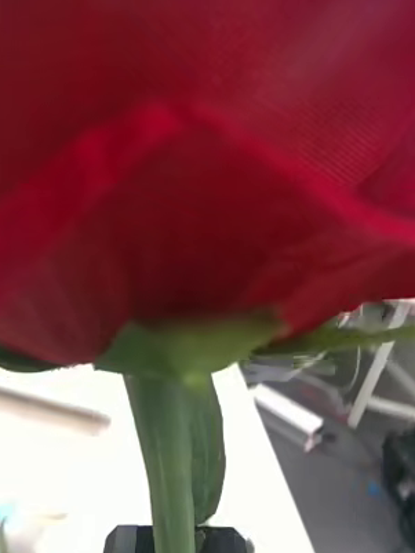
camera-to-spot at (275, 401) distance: 8.7 feet
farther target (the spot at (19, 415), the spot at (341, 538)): the spot at (341, 538)
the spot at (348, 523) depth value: 6.7 feet
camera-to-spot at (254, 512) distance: 2.2 feet
